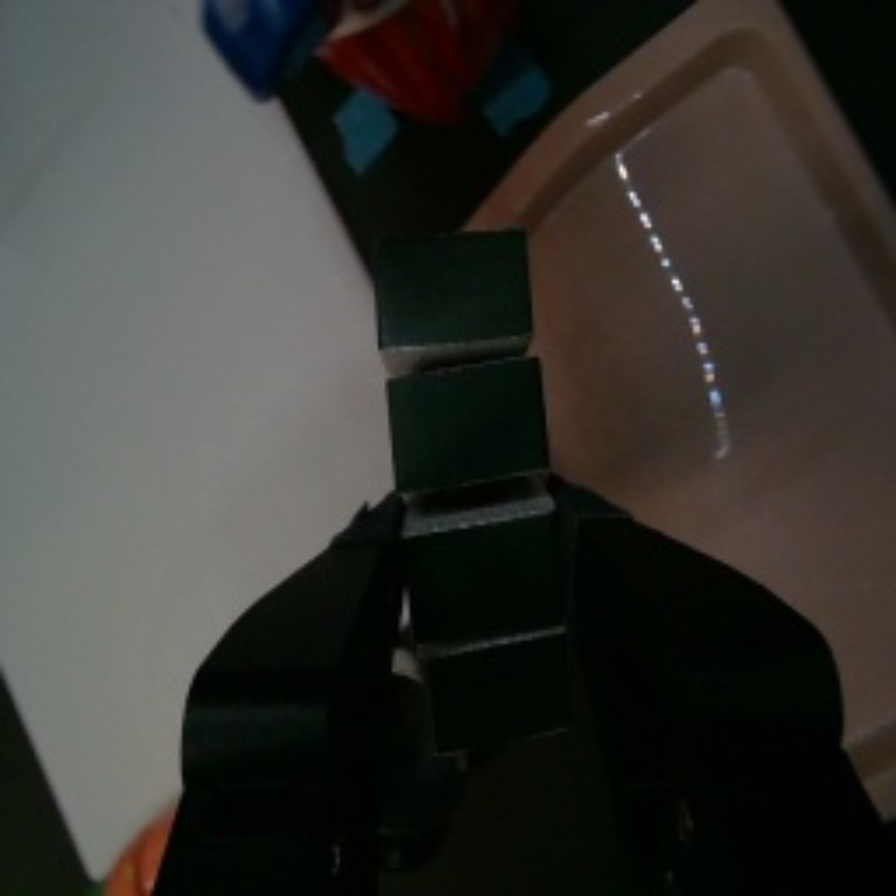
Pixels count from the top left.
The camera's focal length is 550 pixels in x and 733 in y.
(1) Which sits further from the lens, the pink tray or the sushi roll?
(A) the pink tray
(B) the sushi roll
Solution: (A) the pink tray
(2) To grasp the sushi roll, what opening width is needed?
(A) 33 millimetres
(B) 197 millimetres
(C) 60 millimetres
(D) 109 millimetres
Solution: (A) 33 millimetres
